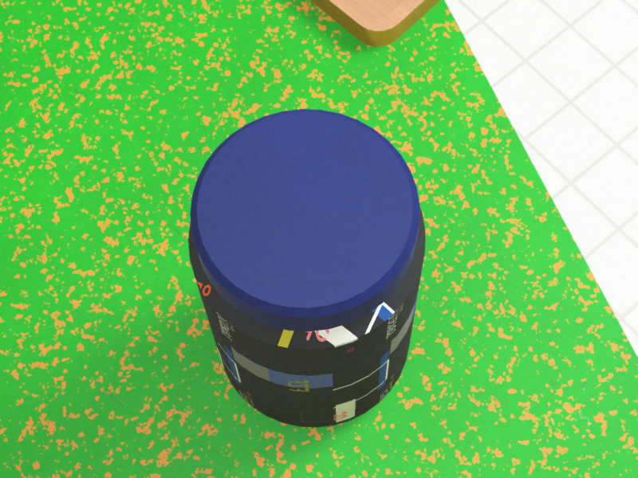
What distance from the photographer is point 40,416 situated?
41.1cm

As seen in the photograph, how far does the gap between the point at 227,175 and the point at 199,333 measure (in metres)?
0.114

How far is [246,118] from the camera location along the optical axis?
0.456 m

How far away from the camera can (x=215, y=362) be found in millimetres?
417

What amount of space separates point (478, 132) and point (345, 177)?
5.65 inches

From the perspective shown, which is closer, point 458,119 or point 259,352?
point 259,352

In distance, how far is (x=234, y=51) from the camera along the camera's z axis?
468mm

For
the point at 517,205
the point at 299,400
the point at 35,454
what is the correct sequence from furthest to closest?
1. the point at 517,205
2. the point at 35,454
3. the point at 299,400

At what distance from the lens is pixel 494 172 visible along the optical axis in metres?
0.445

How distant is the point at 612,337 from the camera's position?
16.47 inches

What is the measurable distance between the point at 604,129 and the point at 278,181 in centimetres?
17.9

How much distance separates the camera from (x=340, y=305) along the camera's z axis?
30.7 cm

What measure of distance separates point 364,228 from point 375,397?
0.096 metres

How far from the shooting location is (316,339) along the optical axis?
1.055ft

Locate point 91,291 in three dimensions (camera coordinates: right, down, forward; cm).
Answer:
(-8.2, 1.9, 42.9)

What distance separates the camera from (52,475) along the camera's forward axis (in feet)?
1.321

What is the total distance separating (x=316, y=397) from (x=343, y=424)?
1.72 inches

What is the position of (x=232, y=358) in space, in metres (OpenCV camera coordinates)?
(-0.026, 0.036, 0.363)

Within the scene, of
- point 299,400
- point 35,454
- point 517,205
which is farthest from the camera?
point 517,205

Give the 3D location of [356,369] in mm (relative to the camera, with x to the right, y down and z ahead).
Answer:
(11, 38, 350)

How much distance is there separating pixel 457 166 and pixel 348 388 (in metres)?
0.117

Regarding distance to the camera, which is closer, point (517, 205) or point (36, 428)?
point (36, 428)
